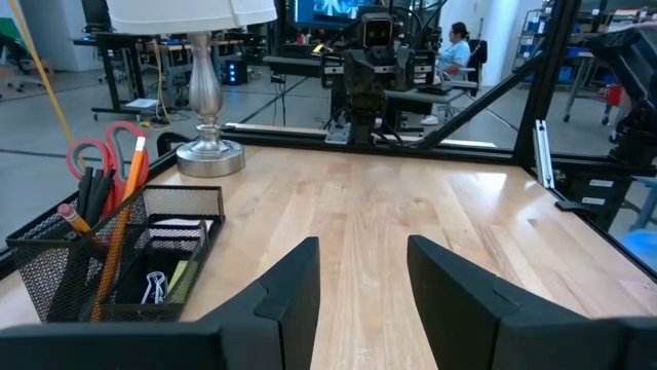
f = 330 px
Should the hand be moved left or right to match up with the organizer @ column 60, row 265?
The organizer @ column 60, row 265? left.
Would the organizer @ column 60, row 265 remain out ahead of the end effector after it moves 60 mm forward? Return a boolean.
true
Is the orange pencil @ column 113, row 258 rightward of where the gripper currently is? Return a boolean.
false
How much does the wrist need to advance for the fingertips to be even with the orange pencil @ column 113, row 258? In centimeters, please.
15.7 cm or so.
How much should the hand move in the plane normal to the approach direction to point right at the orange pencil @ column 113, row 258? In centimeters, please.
It's 20.4 cm left and 10.3 cm down.
